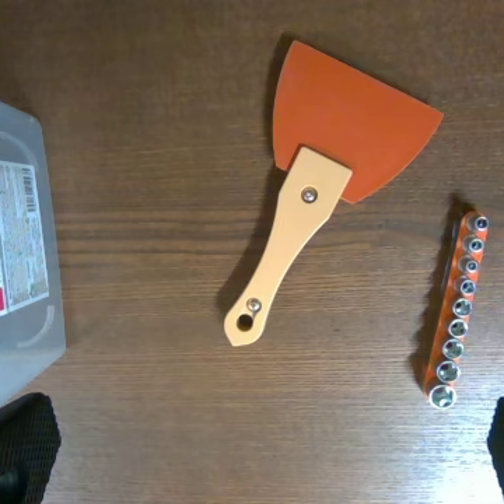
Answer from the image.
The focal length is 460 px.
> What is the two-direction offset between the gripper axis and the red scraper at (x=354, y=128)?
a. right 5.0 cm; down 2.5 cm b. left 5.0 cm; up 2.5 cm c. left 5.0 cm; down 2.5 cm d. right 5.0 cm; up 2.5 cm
d.
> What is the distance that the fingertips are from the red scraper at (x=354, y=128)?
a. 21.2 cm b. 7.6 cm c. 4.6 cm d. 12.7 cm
a.
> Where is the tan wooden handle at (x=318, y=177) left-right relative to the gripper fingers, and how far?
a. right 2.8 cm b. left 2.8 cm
a.
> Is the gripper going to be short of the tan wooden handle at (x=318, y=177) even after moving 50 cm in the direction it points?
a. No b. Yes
a.
